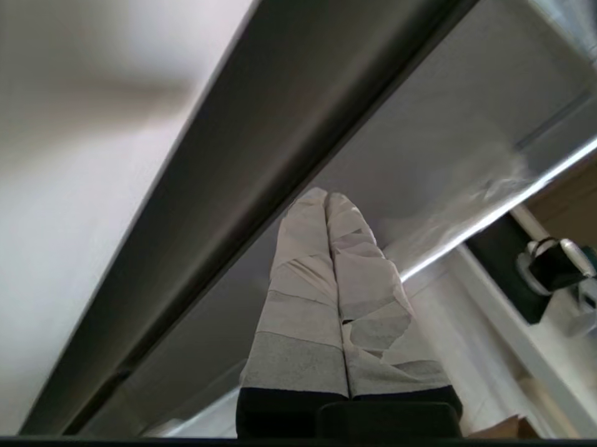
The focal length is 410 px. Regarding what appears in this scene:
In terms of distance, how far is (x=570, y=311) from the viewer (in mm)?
859

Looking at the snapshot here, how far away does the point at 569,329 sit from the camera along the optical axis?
81.0cm

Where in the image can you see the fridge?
(213, 186)

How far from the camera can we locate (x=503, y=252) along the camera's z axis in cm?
85.5

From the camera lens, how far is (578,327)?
832 mm

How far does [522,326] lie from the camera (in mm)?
718

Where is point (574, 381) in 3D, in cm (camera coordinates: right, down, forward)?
(47.2, 27.1, 69.5)

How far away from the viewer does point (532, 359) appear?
2.321 feet

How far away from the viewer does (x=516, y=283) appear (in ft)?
2.618

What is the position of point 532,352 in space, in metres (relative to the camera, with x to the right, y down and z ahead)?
(0.407, 0.225, 0.706)

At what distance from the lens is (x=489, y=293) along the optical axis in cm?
72.8
